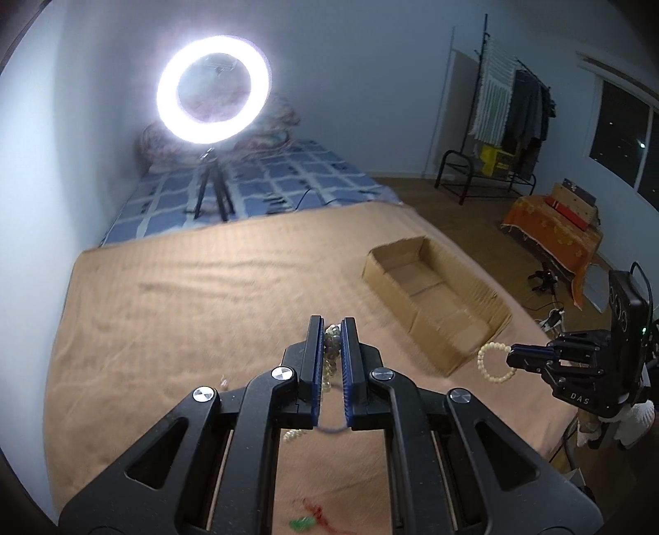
From where the picture was taken, the spot at (399,171) is about 2.1 metres away.
In this photo, of the spot at (402,149) and the spot at (124,323), the more distant one is the spot at (402,149).
Looking through the camera, the spot at (383,141) is about 1.9 metres away.
As the crow flies, the spot at (397,111) to the spot at (402,149) is 0.4 metres.
